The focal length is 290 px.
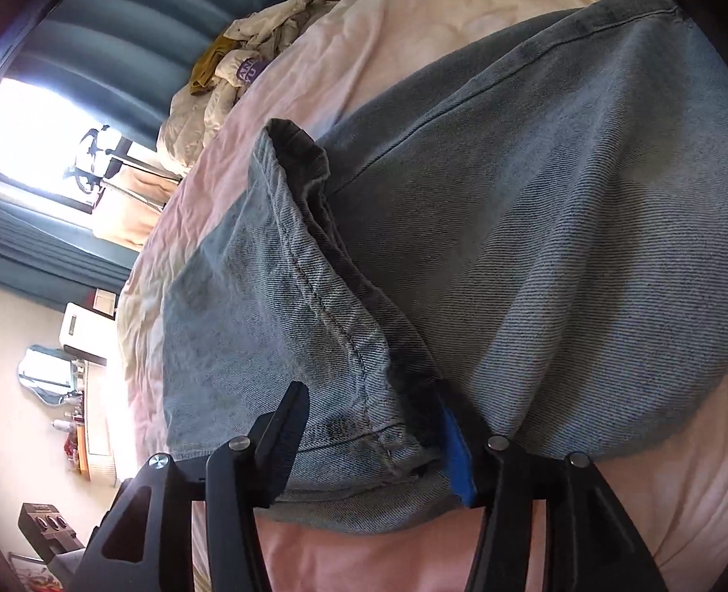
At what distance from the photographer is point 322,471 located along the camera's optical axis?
10.5cm

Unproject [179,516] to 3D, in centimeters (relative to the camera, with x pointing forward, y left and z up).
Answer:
(4.5, 4.7, -5.4)

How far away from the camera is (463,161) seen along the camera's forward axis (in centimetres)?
12.5

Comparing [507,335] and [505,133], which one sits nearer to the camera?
[507,335]

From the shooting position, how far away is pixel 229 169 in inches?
13.32

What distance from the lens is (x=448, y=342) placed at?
0.111m

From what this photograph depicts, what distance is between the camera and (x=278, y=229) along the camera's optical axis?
135mm

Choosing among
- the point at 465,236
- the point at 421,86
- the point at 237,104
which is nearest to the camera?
the point at 465,236

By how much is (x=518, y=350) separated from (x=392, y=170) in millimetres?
111

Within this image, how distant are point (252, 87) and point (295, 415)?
499 mm

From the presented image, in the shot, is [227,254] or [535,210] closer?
[535,210]

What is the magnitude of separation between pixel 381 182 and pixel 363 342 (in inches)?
3.56

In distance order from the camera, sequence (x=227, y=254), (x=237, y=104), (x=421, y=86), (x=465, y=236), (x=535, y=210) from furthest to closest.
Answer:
(x=237, y=104) > (x=227, y=254) > (x=421, y=86) > (x=465, y=236) > (x=535, y=210)

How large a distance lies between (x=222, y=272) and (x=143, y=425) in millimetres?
385

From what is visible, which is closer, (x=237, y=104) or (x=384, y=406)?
(x=384, y=406)

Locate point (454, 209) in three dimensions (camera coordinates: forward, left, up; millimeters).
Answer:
(124, -41, 40)

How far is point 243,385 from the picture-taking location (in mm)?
166

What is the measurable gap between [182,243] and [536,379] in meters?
0.463

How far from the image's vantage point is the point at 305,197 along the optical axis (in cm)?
14.6

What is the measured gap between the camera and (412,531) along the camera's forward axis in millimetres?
106

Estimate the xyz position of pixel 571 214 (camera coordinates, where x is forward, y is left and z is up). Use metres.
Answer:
(0.077, -0.070, 0.029)

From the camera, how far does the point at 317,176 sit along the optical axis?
0.162m

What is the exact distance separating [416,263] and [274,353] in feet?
0.294
